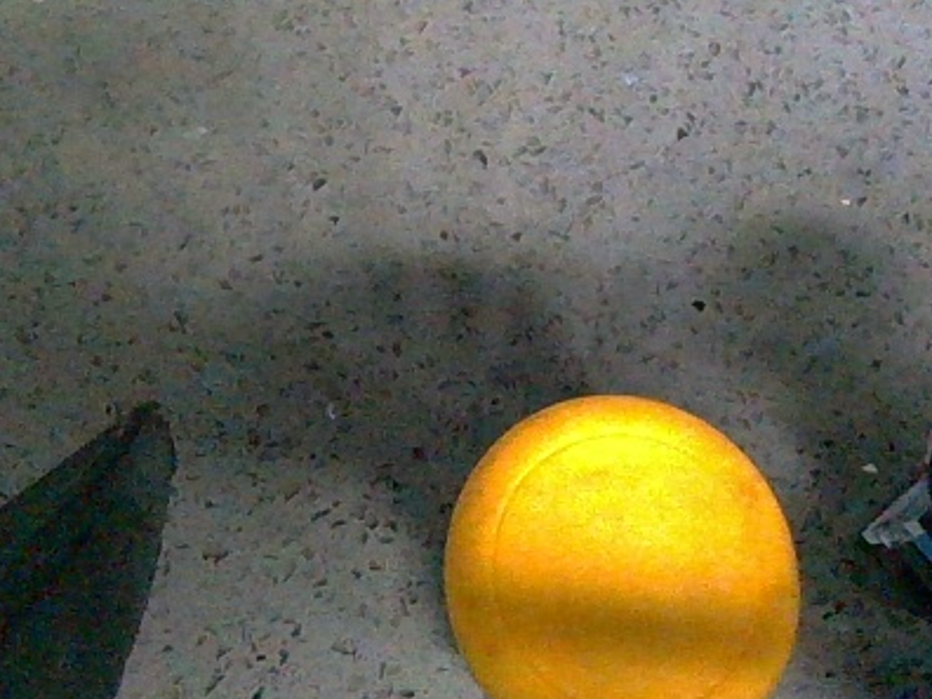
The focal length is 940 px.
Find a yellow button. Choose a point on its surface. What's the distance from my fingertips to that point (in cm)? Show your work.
Where the fingertips would meet: pixel (540, 442), depth ≈ 10.2 cm
Yellow button: pixel (617, 561), depth ≈ 9.8 cm
Forward = object depth − fingertip depth = 9.8 − 10.2 = -0.4 cm
Right of the fingertips ≈ 0.8 cm
Down from the fingertips ≈ 1.2 cm
Distance = √(forward² + right² + down²) = √((-0.4)² + 0.8² + 1.2²) = 1.5 cm
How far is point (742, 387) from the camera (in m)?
0.182
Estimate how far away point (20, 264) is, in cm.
19.6
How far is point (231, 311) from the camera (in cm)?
19.0
